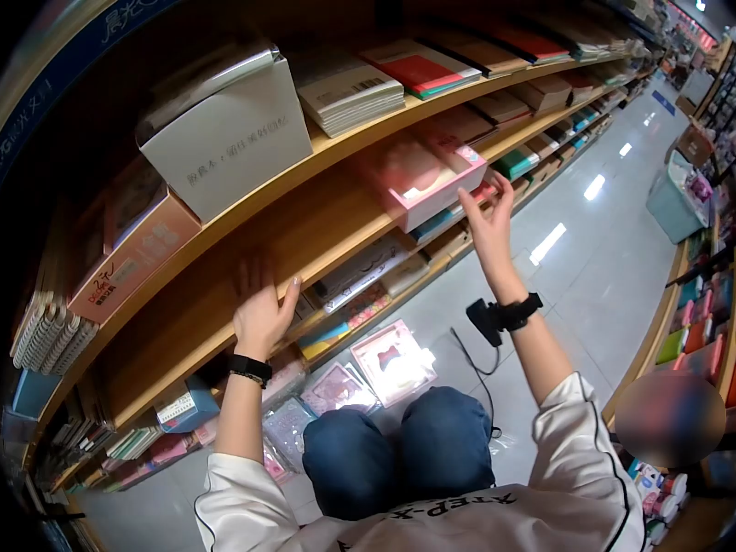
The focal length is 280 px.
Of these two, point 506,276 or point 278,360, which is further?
point 278,360

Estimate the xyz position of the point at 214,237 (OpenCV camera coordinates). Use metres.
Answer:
(-0.139, -0.034, 0.228)

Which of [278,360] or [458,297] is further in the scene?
[458,297]

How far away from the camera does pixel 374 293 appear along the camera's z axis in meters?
0.77

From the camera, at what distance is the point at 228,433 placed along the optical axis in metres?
0.27

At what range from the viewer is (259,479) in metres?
0.25

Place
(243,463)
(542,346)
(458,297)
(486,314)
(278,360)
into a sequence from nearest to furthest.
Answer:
1. (243,463)
2. (542,346)
3. (486,314)
4. (278,360)
5. (458,297)

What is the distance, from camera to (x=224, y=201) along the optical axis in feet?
0.70

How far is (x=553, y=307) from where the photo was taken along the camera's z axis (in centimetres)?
84.2

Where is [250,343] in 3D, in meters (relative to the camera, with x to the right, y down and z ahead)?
(-0.157, 0.090, 0.346)

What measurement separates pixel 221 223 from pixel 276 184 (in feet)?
0.20

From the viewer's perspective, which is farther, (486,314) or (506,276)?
(486,314)

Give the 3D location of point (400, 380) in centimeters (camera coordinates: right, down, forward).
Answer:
(8.4, 28.2, 72.5)

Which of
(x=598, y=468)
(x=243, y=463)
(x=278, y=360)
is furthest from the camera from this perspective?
(x=278, y=360)

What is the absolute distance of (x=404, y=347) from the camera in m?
0.75

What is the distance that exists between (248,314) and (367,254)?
0.979 feet

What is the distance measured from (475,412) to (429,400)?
0.268ft

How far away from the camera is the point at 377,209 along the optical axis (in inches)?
17.21

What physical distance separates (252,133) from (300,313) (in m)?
0.41

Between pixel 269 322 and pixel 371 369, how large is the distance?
449mm

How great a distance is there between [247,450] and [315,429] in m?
0.26

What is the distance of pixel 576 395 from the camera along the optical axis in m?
0.25

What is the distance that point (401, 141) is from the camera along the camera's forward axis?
425mm
